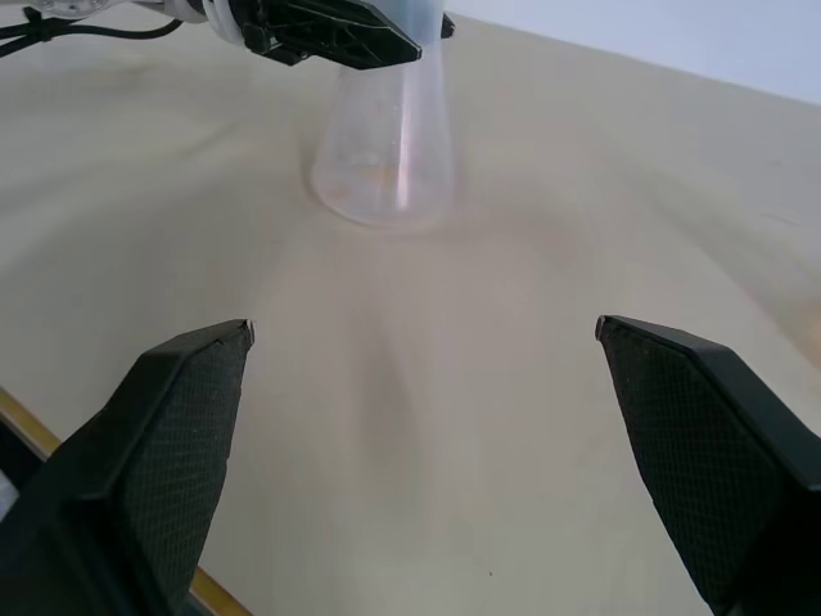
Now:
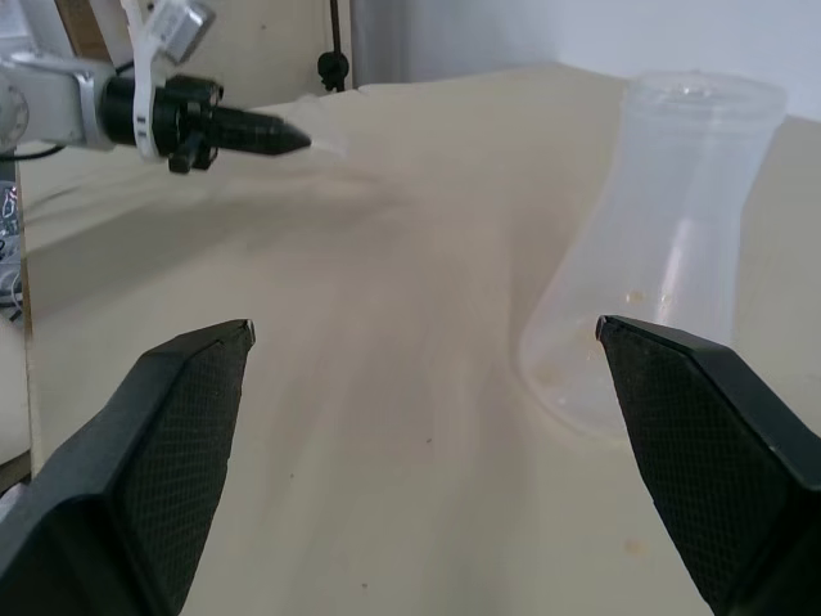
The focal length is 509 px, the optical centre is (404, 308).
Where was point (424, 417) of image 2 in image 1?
[263, 243]
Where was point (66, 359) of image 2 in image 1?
out of view
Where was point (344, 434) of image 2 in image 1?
[201, 261]
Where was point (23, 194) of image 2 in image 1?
out of view
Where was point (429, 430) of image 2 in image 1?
[270, 250]
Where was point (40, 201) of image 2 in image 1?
out of view
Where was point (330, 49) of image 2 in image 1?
out of view
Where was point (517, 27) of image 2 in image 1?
out of view
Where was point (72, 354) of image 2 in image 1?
out of view
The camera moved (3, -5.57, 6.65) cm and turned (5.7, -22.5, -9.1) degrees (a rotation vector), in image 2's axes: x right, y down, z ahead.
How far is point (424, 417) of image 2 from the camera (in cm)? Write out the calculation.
Match in image 1: (263, 243)
Lens distortion: small
Corrected for the turn = (263, 243) rotated by (-5.7, 22.5, 9.1) degrees = (474, 290)
Parallax in y = 290 - 417 = -127 px
Pixels from centre = 290 - 308 = -18 px
Depth = (focal length · move down - pixels from centre · move ahead) / parallax = (509 · (-5.57) - (-18) · 6.65) / (-127) = (-2835.13 - (-119.7)) / (-127) = -2715.43 / (-127) = 21.4 cm
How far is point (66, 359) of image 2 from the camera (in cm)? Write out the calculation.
Match in image 1: out of view, so can't triangulate
Depth by eye ≈ 24.9 cm
